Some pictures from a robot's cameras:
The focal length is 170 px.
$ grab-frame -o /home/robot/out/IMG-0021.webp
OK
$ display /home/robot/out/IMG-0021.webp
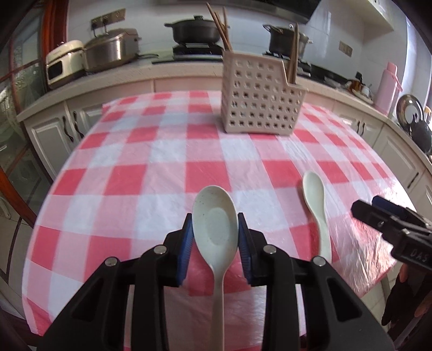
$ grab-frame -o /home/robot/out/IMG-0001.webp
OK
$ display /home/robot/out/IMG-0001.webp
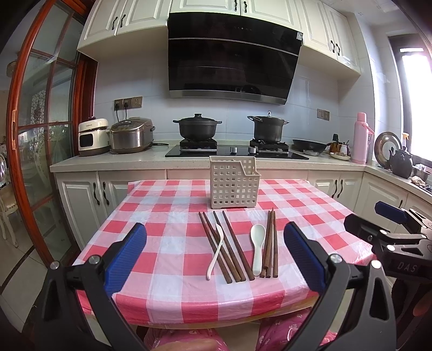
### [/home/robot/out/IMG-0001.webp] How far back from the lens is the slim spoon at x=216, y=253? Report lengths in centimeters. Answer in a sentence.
The distance between the lens and the slim spoon at x=216, y=253 is 30.4 cm.

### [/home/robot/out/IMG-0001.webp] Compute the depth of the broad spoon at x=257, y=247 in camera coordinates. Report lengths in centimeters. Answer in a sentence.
The distance from the camera to the broad spoon at x=257, y=247 is 31.3 cm.

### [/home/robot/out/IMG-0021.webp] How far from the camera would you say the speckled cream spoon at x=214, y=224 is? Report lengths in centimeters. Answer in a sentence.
The depth of the speckled cream spoon at x=214, y=224 is 12.0 cm.

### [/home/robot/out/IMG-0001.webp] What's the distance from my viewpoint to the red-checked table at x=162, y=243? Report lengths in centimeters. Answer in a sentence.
The camera sees the red-checked table at x=162, y=243 at a depth of 33.9 cm.

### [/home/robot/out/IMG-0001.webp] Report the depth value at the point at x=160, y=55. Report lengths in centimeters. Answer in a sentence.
The scene depth at the point at x=160, y=55 is 103.6 cm.

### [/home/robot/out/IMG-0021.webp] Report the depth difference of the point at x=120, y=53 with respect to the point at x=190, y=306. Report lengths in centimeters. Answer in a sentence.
The range offset of the point at x=120, y=53 beyond the point at x=190, y=306 is 39.5 cm.

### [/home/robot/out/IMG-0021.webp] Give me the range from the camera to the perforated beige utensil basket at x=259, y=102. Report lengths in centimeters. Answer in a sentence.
The distance between the lens and the perforated beige utensil basket at x=259, y=102 is 25.7 cm.

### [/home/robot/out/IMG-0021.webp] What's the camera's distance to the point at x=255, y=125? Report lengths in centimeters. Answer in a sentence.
The point at x=255, y=125 lies at roughly 29.1 cm from the camera.

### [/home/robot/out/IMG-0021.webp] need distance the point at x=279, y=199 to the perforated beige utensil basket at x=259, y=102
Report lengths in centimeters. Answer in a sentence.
From the point at x=279, y=199 to the perforated beige utensil basket at x=259, y=102 it is 16.5 cm.

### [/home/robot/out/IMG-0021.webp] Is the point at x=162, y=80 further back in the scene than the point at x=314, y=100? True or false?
False.

